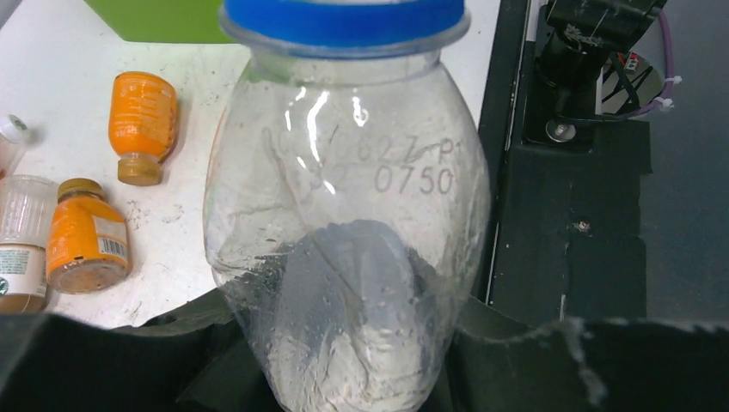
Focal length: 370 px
Roughly where is the orange bottle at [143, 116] relative to the camera, in millimeters? Use x right, y up, z forward for the axes and give x, y, z.
[-233, 101, 392]

